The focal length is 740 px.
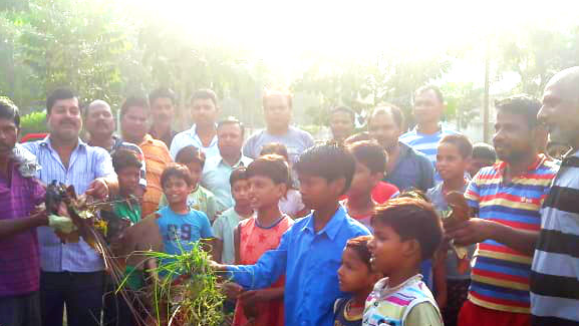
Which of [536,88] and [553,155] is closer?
[553,155]

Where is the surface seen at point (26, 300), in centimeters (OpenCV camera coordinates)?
(-143, 75, 391)

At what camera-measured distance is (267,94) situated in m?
5.85

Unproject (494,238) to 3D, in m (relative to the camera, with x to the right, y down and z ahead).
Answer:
(0.85, 0.32, 3.17)

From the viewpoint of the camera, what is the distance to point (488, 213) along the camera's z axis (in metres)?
3.55

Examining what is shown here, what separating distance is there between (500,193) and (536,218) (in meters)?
0.22

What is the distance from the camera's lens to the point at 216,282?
329 cm

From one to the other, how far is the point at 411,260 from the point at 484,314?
862 millimetres

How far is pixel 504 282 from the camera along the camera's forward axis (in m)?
3.43

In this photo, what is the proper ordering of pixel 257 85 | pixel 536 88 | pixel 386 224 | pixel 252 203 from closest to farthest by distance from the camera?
pixel 386 224 < pixel 252 203 < pixel 257 85 < pixel 536 88

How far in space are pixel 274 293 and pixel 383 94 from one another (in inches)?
521

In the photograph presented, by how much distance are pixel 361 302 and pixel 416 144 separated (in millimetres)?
2999

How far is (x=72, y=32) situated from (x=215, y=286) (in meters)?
21.4

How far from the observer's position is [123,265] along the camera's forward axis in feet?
12.6

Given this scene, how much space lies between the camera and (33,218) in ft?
12.0

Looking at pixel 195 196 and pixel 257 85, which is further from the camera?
pixel 257 85

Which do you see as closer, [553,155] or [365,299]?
[365,299]

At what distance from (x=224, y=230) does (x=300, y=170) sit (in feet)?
4.42

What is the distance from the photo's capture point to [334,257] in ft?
10.5

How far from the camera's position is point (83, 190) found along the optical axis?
448 cm

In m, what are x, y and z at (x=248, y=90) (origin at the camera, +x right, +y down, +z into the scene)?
(-0.74, -1.29, 13.35)

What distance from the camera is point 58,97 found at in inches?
179

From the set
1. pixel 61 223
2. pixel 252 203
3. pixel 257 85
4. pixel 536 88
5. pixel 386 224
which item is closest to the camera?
pixel 386 224
